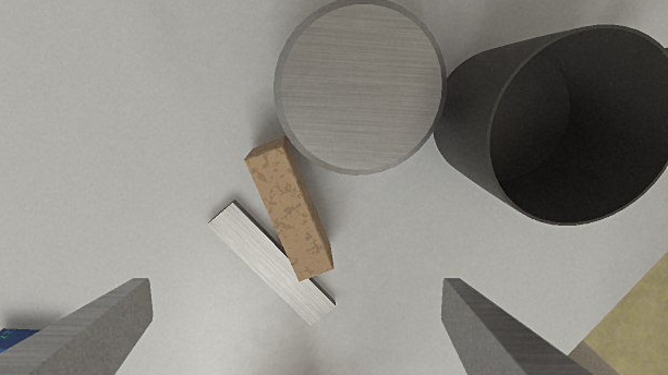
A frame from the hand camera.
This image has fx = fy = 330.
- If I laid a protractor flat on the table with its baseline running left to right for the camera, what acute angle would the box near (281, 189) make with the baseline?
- 70 degrees
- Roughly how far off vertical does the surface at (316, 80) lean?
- 90 degrees
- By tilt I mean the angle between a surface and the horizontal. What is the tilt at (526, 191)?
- 88 degrees
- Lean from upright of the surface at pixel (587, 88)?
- 2 degrees
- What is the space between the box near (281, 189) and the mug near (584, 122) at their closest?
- 81 millimetres
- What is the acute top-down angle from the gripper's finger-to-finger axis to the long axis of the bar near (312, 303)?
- 50 degrees
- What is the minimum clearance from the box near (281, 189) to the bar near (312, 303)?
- 5 millimetres
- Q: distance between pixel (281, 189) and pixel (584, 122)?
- 169 millimetres
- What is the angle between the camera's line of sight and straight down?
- 18 degrees
